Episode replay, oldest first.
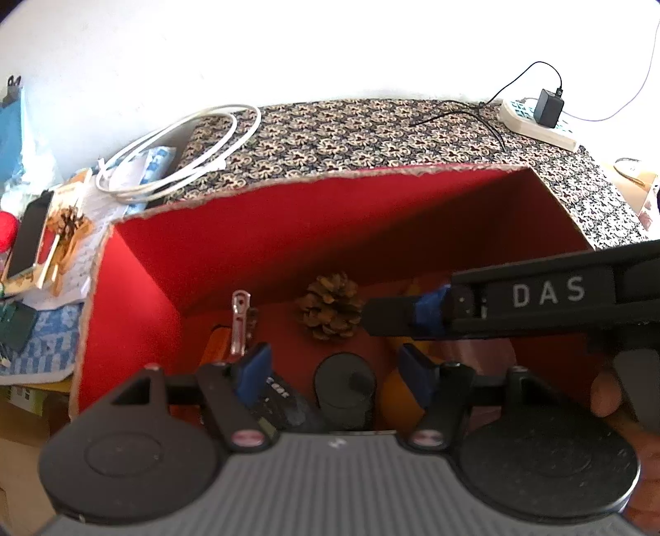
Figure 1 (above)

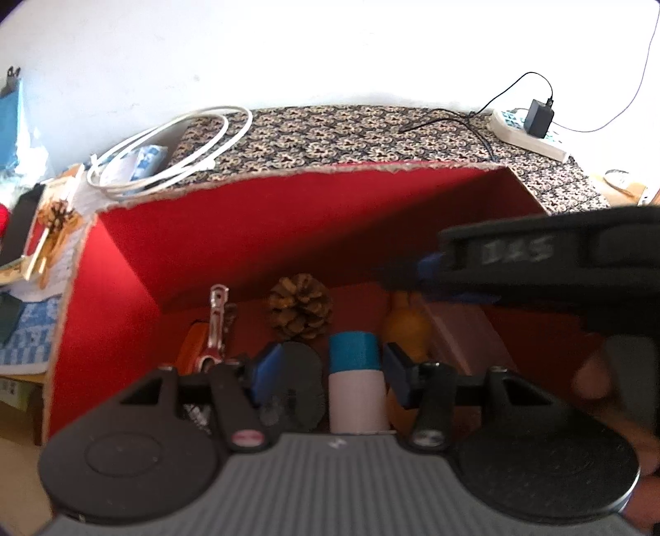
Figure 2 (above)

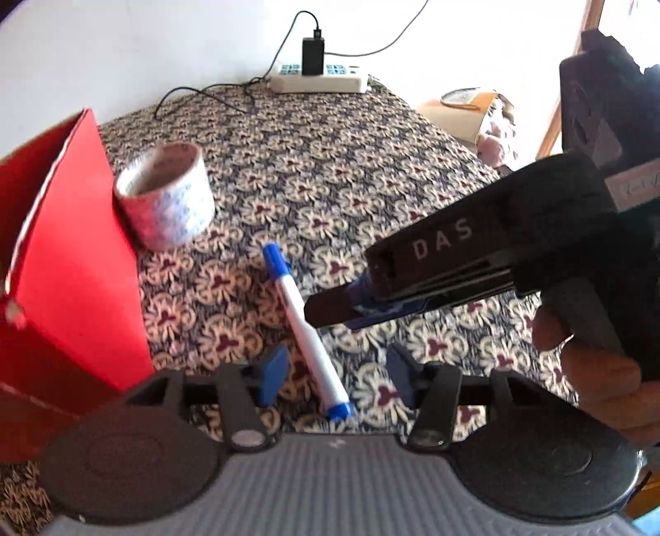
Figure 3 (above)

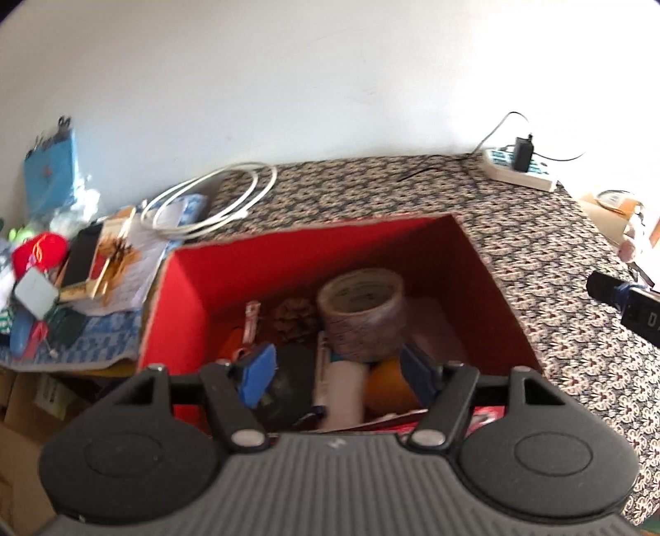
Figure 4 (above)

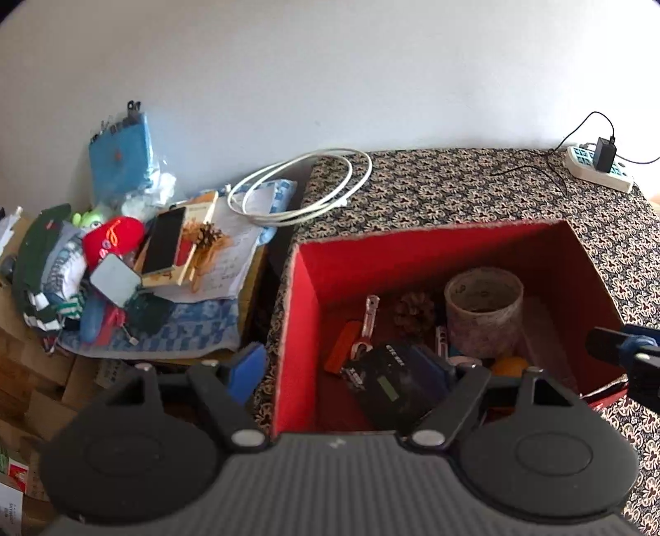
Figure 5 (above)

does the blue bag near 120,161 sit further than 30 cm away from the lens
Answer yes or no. Yes.
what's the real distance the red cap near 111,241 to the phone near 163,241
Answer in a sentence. A string stretched from the red cap near 111,241 to the phone near 163,241 would measure 12.4 cm.
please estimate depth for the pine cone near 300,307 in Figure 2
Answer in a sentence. The z-distance from the camera to the pine cone near 300,307 in Figure 2 is 21.6 cm.
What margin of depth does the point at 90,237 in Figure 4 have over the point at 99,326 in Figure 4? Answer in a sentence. The distance from the camera to the point at 90,237 in Figure 4 exceeds that to the point at 99,326 in Figure 4 by 9.0 cm.
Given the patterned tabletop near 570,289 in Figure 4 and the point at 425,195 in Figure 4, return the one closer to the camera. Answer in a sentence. Of the patterned tabletop near 570,289 in Figure 4 and the point at 425,195 in Figure 4, the camera is closer to the patterned tabletop near 570,289 in Figure 4.
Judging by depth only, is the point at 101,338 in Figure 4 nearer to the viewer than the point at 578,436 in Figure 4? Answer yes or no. No.
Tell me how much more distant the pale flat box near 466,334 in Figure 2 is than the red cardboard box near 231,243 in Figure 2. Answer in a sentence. The depth gap between the red cardboard box near 231,243 in Figure 2 and the farther pale flat box near 466,334 in Figure 2 is 3.2 cm.
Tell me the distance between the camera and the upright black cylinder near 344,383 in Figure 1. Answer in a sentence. By my estimate, the upright black cylinder near 344,383 in Figure 1 is 20.1 cm from the camera.
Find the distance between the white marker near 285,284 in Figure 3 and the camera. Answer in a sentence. The white marker near 285,284 in Figure 3 is at a depth of 19.4 cm.
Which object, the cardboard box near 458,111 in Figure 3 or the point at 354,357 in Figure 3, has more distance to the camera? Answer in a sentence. Comparing how far the cardboard box near 458,111 in Figure 3 and the point at 354,357 in Figure 3 are from the camera, the farther is the cardboard box near 458,111 in Figure 3.
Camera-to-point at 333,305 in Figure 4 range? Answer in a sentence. The point at 333,305 in Figure 4 is at a depth of 31.1 cm.
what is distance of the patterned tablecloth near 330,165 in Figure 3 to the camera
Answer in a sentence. Measured from the camera, the patterned tablecloth near 330,165 in Figure 3 is 31.1 cm away.
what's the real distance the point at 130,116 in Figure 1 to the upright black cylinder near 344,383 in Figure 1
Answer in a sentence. The distance separating the point at 130,116 in Figure 1 and the upright black cylinder near 344,383 in Figure 1 is roughly 59.6 cm.
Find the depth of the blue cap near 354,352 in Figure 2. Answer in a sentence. By my estimate, the blue cap near 354,352 in Figure 2 is 20.9 cm from the camera.
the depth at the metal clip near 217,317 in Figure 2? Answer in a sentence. The camera sees the metal clip near 217,317 in Figure 2 at a depth of 21.3 cm.
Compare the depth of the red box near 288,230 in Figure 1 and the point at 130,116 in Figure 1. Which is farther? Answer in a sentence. Depth comparison of the red box near 288,230 in Figure 1 and the point at 130,116 in Figure 1: the farther is the point at 130,116 in Figure 1.
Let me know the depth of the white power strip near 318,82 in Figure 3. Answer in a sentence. The camera sees the white power strip near 318,82 in Figure 3 at a depth of 43.2 cm.
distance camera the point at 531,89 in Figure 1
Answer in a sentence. The picture puts the point at 531,89 in Figure 1 at a depth of 48.0 cm.
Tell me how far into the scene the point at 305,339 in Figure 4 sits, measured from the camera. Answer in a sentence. From where the picture was taken, the point at 305,339 in Figure 4 is about 32.1 cm away.
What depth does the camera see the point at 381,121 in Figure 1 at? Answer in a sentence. The picture puts the point at 381,121 in Figure 1 at a depth of 43.9 cm.
